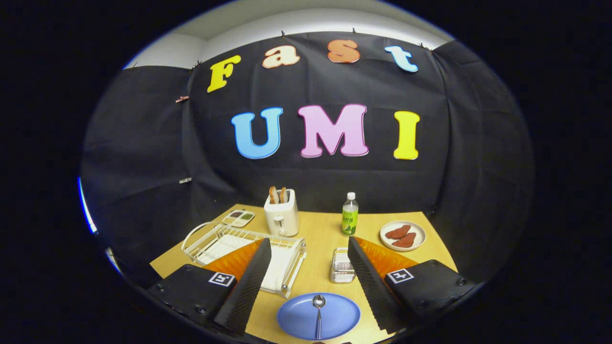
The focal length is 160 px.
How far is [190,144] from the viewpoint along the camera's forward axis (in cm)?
84.5

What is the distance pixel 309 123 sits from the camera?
0.732m

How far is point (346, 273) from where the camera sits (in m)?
0.333

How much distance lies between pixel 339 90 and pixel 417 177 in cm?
68.5

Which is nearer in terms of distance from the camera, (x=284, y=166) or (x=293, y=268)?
(x=293, y=268)

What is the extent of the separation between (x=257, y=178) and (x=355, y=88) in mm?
777

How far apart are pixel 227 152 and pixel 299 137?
45.4 centimetres

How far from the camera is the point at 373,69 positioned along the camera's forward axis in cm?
58.8

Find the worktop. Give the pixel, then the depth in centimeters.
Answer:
[325, 239], 58.3 centimeters

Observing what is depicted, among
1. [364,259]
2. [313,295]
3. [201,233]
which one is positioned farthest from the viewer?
[201,233]

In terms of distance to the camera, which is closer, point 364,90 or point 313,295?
point 313,295

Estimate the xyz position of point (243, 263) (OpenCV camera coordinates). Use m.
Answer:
(-0.047, 0.070, 0.088)

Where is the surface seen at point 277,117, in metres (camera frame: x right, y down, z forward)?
(-0.168, -0.360, 0.744)

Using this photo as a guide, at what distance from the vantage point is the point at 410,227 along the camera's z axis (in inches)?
21.50

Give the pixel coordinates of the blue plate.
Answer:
[296,317]

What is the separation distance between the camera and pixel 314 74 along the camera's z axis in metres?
0.645

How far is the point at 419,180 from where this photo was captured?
0.742m

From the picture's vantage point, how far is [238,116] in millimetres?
766

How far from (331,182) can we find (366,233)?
355mm

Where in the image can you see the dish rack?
[287,248]

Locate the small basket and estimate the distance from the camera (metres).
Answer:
[342,265], 0.349 metres
